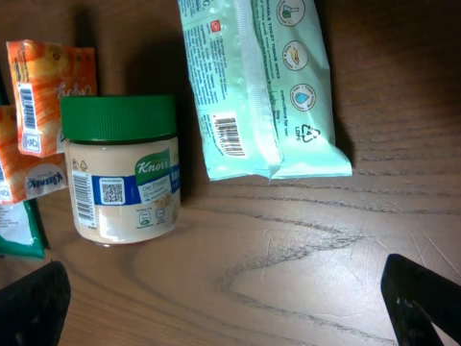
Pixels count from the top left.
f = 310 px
- the teal pack at pixel (258, 67) L/R of the jaws: right
- required end effector move to reach the green-lidded jar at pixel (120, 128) (m; positive means right and down and forward): -0.051, -0.025, +0.082
- Cam-frame fingertip up/down to face the teal pack at pixel (258, 67): up
